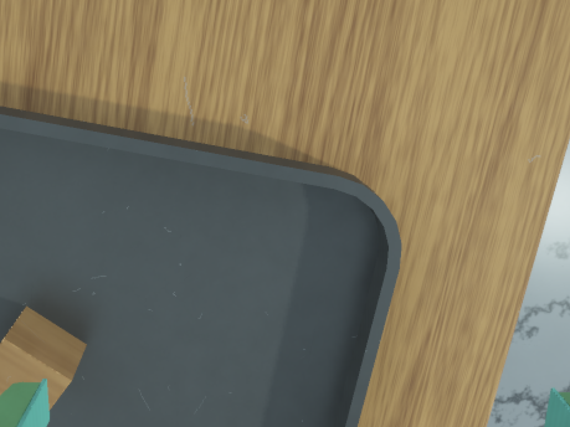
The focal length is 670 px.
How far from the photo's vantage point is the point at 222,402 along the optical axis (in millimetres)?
268

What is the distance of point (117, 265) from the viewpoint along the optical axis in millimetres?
249

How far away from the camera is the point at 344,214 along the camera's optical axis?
0.829ft

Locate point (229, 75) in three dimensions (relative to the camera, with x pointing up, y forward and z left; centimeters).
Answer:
(4.9, 23.8, 2.0)

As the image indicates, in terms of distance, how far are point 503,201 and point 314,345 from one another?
9.1cm

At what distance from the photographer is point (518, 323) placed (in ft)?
4.31

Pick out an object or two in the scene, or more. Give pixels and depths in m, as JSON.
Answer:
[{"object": "block", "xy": [29, 360], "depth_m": 0.225}, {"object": "tray", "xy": [116, 258], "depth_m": 0.249}]

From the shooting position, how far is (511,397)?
1.35m

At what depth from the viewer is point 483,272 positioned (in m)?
0.27

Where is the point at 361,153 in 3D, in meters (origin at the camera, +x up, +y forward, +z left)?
(0.022, 0.251, -0.028)

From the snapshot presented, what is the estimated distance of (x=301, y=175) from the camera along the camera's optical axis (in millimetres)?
233

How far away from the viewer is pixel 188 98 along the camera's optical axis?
0.784ft

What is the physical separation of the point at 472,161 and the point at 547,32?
51 mm
